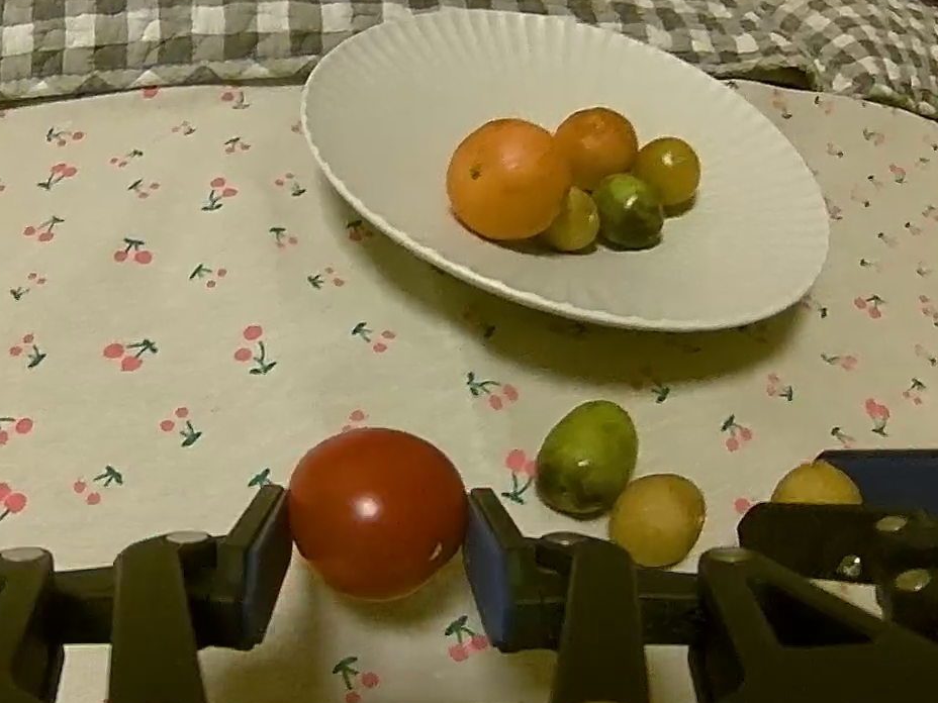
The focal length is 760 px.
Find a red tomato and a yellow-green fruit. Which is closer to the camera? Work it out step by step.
Red tomato: pixel (374, 498), depth: about 13.6 cm
Yellow-green fruit: pixel (587, 458), depth: about 19.9 cm
Comparison: 13.6 < 19.9
Closer to the camera: red tomato
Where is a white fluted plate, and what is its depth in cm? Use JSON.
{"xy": [396, 97], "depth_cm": 30.6}
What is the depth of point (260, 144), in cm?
30.6
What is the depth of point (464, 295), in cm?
25.9
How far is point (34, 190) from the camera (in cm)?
28.4
